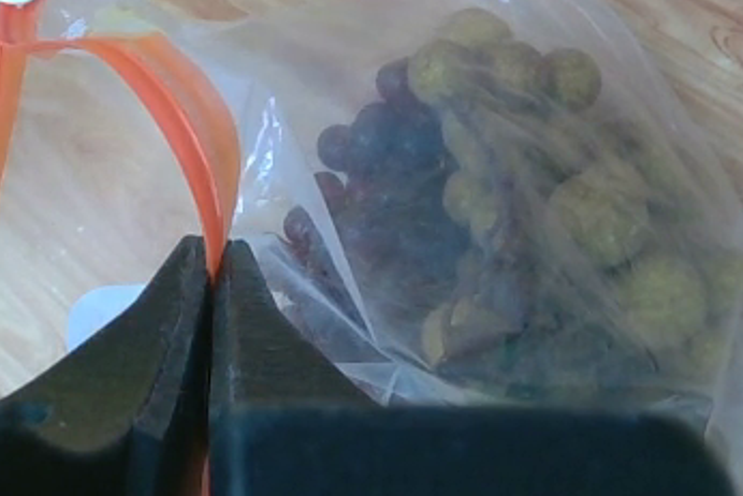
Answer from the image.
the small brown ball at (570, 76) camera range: 32.3 cm
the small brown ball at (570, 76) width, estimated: 2.2 cm
